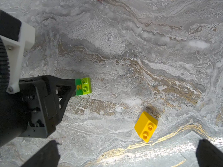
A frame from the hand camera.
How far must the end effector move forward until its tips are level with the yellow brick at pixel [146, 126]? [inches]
About 4.4 in, forward only.
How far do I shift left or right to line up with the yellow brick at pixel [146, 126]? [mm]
Roughly 25 mm right.
